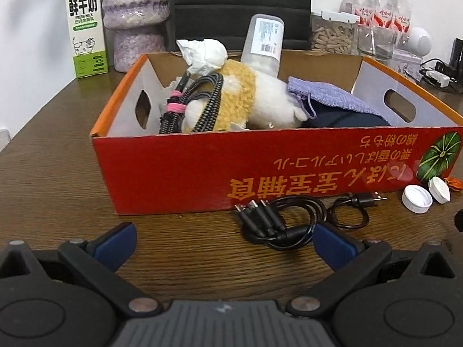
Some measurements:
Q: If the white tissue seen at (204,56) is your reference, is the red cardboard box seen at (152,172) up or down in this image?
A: down
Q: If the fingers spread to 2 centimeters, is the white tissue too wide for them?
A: yes
